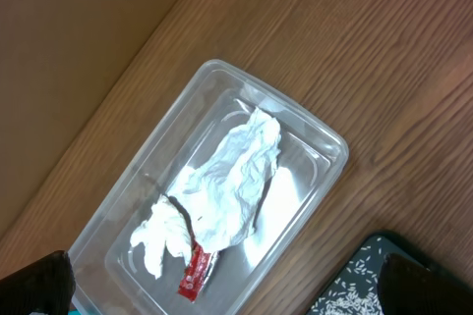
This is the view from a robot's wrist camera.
The depth of the red wrapper at pixel (198, 272) is 15.2in.
The arm's lateral step to align the jaws with the red wrapper at pixel (198, 272) is 1.3in to the left.
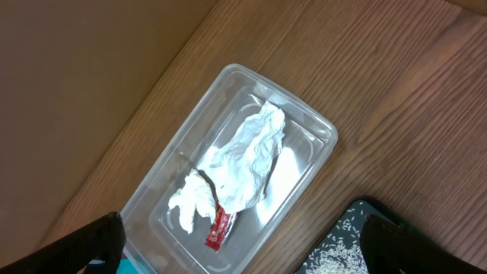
The depth of the red wrapper at pixel (222, 225) is 15.3in.
The arm's lateral step to align the jaws with the red wrapper at pixel (222, 225) is 1.2in to the left.
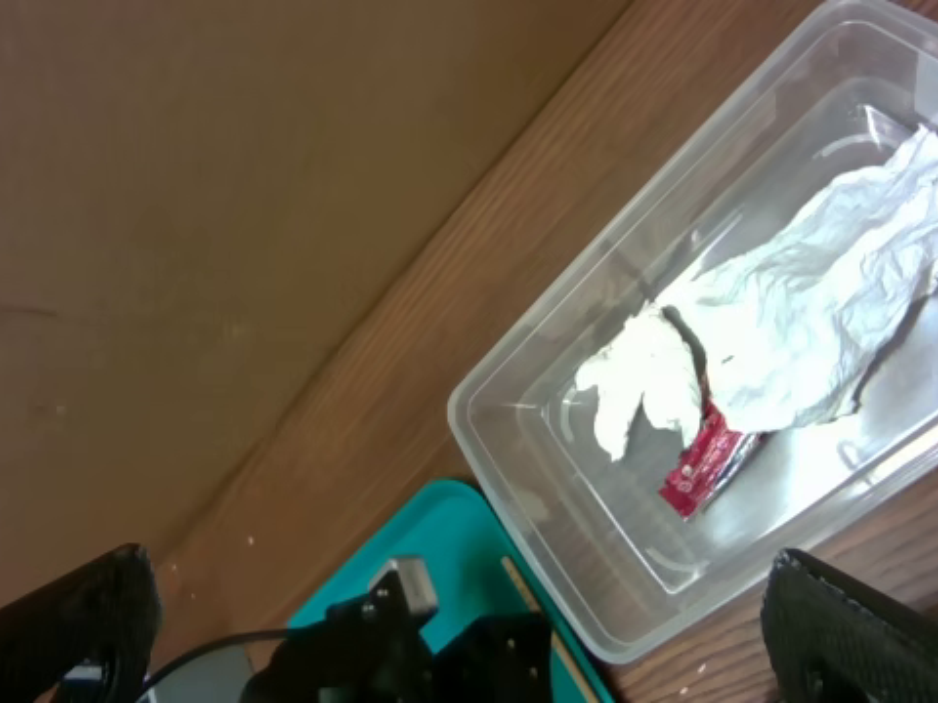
The depth of the red wrapper at pixel (722, 448) is 14.7in.
The arm's lateral step to align the jaws with the red wrapper at pixel (722, 448) is 6.1in to the right.
